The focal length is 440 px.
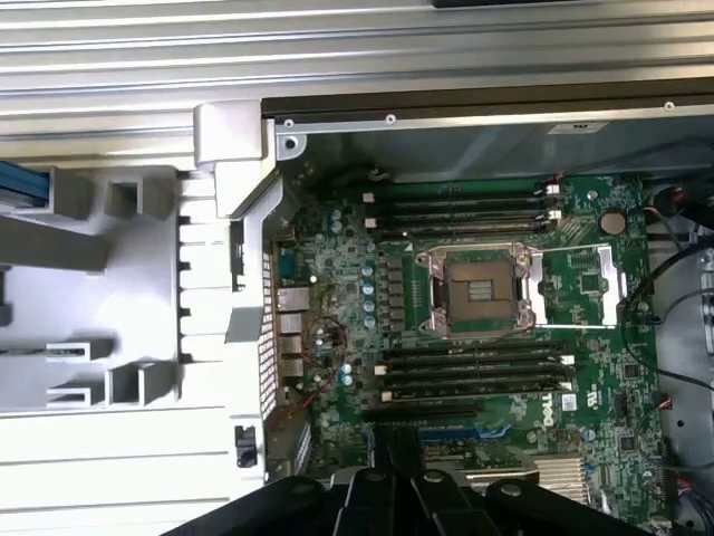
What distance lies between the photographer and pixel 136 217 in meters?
0.376

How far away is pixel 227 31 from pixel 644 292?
42.5cm

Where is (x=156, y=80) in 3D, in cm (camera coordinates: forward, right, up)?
(38.9, -17.8, 17.2)

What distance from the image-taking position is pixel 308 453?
1.040 ft

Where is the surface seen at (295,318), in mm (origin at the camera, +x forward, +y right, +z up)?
(335, -46, -35)

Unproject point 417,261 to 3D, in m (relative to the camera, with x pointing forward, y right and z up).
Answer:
(0.363, 0.051, 0.009)

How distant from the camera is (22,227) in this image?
0.908 ft

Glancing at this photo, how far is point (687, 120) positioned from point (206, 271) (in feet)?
1.148

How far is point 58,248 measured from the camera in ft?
1.029

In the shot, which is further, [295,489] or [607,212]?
[607,212]

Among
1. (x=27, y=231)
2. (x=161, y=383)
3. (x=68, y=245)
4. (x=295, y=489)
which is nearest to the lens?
(x=295, y=489)

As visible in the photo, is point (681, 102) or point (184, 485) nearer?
point (681, 102)

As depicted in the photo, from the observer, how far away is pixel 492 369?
0.354 m

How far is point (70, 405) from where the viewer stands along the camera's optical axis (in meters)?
0.347

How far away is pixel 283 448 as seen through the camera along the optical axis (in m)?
0.264

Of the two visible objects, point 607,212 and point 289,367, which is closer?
point 289,367

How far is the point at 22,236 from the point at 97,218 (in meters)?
0.103

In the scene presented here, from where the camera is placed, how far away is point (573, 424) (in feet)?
1.180

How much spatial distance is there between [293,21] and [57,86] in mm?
219

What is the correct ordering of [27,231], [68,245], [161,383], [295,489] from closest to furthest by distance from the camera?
[295,489]
[27,231]
[68,245]
[161,383]

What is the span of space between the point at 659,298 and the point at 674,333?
3.2cm

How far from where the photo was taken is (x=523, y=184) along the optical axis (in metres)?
0.363

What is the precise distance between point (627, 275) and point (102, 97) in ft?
1.578
